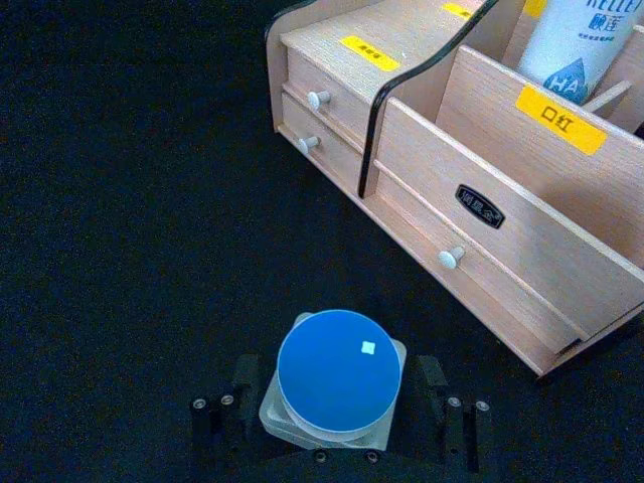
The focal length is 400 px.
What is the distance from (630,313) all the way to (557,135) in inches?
4.01

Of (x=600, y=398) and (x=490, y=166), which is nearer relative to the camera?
(x=490, y=166)

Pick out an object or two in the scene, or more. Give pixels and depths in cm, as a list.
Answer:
- blue-lidded watermelon frost [336,368]: 17.0 cm

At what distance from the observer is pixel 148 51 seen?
420 mm

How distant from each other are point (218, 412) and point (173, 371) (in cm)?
10.2

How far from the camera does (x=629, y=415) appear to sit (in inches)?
8.42

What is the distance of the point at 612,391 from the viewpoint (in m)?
0.221

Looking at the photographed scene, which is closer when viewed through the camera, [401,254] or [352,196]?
[401,254]

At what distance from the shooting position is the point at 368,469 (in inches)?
3.90

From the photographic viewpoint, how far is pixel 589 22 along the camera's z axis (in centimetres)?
19.1

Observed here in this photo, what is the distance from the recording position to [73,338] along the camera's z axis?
0.232 meters

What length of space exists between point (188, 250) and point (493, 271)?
0.196 m

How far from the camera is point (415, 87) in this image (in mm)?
238

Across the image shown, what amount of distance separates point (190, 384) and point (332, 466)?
0.142 m

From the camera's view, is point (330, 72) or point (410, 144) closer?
point (410, 144)

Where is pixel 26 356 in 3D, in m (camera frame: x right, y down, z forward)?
(-0.168, 0.066, 0.225)

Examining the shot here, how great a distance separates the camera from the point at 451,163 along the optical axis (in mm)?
212

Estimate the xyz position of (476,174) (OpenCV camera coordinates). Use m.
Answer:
(0.080, -0.034, 0.202)
